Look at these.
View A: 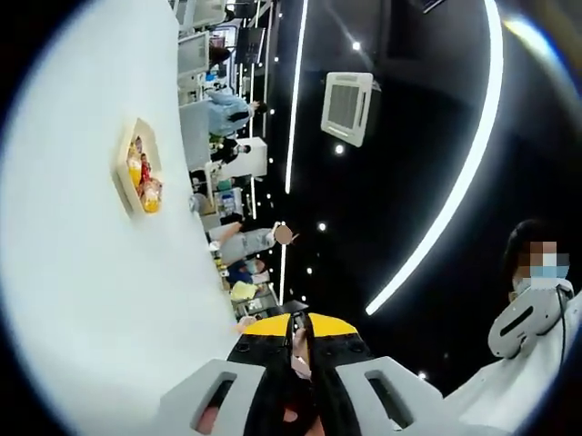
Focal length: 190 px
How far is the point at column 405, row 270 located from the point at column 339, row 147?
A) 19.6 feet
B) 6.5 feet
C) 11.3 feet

B) 6.5 feet

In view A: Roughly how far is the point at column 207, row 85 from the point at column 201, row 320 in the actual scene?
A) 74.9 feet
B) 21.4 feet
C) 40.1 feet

B) 21.4 feet

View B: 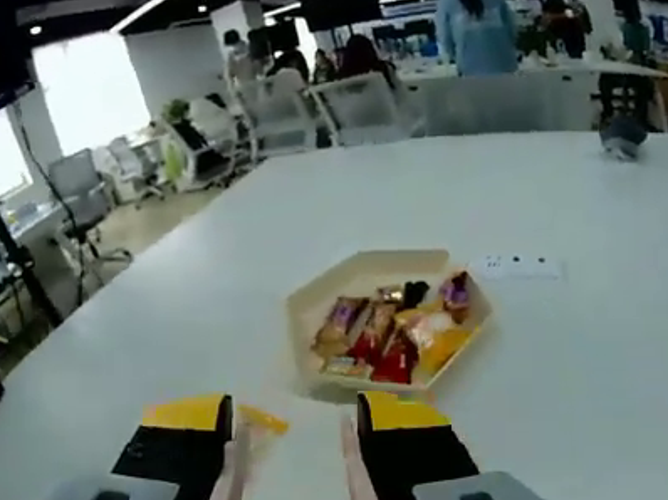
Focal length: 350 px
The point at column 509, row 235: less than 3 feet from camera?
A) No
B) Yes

B) Yes

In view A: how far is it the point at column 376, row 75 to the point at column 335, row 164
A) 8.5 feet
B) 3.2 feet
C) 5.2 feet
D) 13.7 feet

C) 5.2 feet

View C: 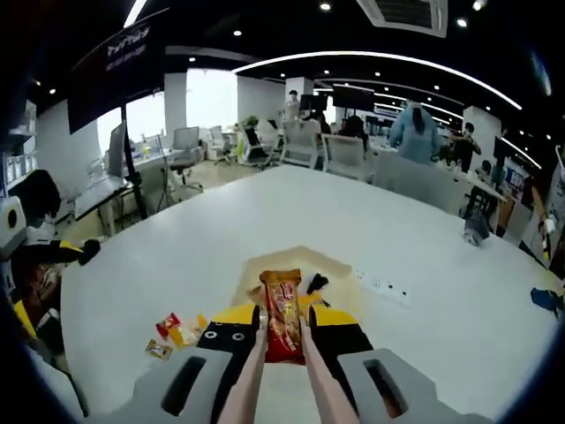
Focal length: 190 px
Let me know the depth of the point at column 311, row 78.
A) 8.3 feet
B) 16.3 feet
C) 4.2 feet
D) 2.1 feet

B) 16.3 feet

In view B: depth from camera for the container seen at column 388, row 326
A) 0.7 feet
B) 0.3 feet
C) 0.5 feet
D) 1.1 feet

D) 1.1 feet

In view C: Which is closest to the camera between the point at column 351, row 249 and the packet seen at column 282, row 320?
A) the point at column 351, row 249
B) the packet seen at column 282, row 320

B) the packet seen at column 282, row 320

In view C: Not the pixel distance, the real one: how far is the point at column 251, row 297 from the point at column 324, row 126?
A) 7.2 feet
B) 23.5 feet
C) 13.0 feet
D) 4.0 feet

A) 7.2 feet

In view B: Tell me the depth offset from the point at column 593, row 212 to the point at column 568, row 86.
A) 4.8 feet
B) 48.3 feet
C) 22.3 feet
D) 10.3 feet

A) 4.8 feet

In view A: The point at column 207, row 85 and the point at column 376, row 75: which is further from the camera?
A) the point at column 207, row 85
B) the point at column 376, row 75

A) the point at column 207, row 85

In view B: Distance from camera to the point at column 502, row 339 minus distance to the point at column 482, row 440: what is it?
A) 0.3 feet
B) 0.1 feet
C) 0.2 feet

A) 0.3 feet

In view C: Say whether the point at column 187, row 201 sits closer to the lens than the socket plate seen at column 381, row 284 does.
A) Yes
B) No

B) No

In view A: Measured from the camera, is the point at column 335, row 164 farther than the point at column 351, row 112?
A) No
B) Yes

B) Yes

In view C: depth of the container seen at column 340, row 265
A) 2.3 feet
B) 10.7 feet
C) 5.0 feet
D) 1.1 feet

D) 1.1 feet

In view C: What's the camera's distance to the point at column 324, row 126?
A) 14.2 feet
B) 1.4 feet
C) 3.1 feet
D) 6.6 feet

D) 6.6 feet

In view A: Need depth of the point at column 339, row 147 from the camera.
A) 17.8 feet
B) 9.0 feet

B) 9.0 feet

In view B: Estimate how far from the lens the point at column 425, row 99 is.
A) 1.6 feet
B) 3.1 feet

B) 3.1 feet

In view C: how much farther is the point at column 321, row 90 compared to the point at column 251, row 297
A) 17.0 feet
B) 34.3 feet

A) 17.0 feet

